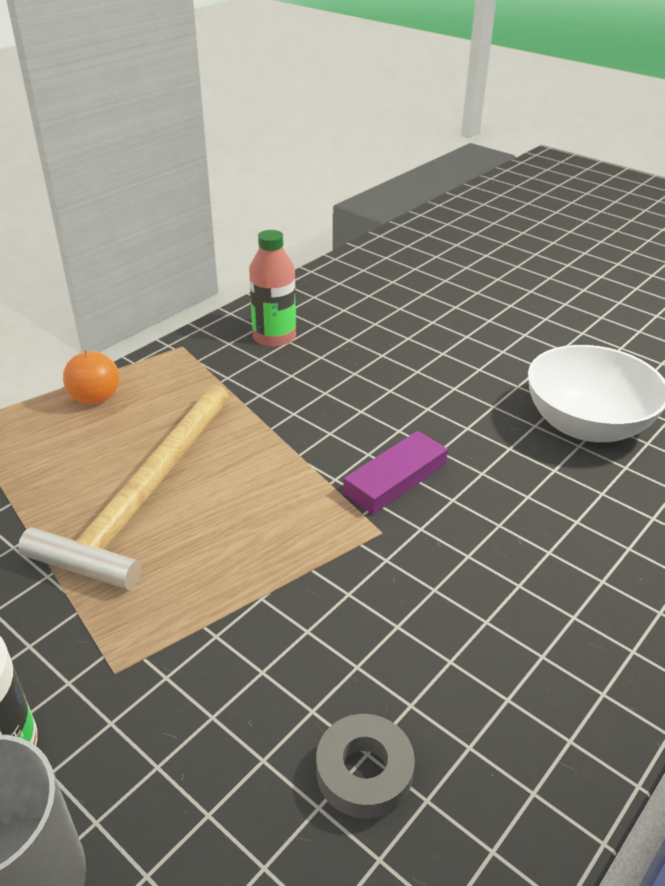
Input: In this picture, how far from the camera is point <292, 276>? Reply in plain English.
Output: Depth: 99 cm.
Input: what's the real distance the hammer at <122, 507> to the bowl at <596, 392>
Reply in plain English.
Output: My estimate is 54 cm.
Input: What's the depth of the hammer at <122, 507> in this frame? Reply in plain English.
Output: I'd say 77 cm.
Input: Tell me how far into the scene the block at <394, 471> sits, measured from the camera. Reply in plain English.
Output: The block at <394, 471> sits about 82 cm away.
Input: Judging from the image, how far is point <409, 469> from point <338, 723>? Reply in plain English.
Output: roughly 29 cm
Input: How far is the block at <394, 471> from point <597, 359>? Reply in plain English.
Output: approx 30 cm
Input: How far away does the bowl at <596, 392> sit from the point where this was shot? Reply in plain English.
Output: 95 cm from the camera.
